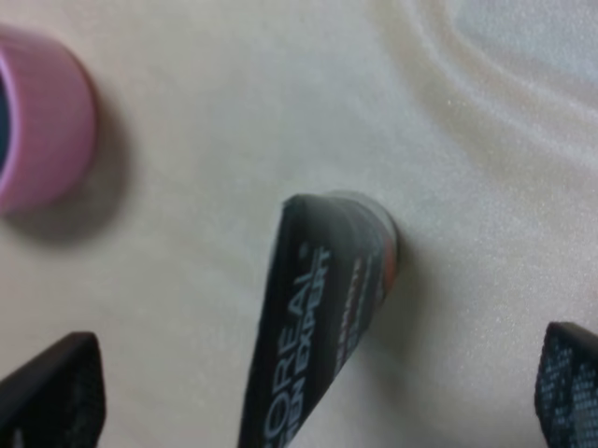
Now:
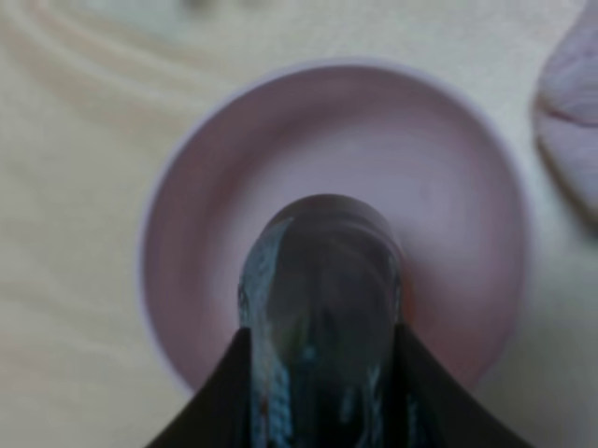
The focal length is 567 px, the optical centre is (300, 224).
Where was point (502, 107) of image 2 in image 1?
out of view
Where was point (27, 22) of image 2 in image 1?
[435, 43]
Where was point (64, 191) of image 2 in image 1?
[431, 236]
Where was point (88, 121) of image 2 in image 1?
[479, 161]
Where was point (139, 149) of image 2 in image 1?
[533, 199]
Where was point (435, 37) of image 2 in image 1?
out of view
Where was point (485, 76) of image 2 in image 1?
out of view
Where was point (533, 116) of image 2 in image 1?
out of view
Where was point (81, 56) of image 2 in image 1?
[489, 85]
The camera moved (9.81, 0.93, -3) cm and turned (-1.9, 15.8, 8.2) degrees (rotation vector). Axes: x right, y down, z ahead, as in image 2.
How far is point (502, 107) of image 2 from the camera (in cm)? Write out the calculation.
In image 1: out of view, so can't triangulate
Estimated depth ≈ 27.2 cm
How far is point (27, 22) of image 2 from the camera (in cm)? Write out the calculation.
In image 1: (435, 43)
Lens distortion: small
Corrected for the turn = (435, 43) rotated by (1.9, -15.8, -8.2) degrees = (249, 20)
Shift in x = 249 - 27 = 222 px
Pixels from centre = 249 - 300 = -51 px
Depth = (focal length × move right - pixels from centre × move ahead) / shift = (567 × 9.81 - (-51) × (-3)) / 222 = (5562.27 - 153) / 222 = 5409.27 / 222 = 24.4 cm
